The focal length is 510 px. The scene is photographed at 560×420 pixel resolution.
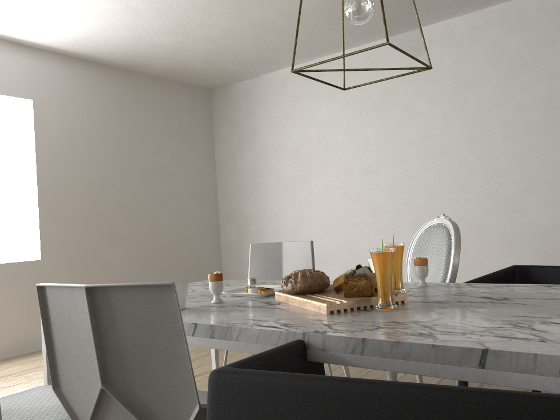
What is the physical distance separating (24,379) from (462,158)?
3420 mm

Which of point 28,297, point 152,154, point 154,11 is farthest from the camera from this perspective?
point 152,154

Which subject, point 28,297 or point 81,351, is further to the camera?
point 28,297

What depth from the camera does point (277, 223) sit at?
16.7 feet

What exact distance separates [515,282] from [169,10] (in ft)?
9.22

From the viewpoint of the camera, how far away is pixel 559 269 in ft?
6.64

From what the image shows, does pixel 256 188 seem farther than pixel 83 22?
Yes

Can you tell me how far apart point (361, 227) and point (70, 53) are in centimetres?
289

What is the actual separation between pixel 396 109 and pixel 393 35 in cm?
308

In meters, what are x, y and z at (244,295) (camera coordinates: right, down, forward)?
(-0.13, 0.30, 1.81)

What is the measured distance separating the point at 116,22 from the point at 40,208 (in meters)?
1.54

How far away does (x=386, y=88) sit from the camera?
4346 millimetres

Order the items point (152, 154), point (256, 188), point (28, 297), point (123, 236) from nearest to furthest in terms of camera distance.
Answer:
point (28, 297) → point (123, 236) → point (152, 154) → point (256, 188)

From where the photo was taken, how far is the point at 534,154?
3656 millimetres

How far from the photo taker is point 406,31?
1.41 meters

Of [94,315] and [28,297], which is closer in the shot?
[94,315]

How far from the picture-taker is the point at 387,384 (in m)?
0.72

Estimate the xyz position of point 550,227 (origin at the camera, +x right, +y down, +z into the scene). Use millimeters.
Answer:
(1924, 128, 3602)

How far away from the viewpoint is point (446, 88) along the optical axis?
404cm

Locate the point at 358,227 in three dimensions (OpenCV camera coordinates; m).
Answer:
(0.70, 0.16, 4.53)

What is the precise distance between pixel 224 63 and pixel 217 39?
603 mm

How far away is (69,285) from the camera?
982mm

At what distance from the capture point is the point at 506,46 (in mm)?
3763
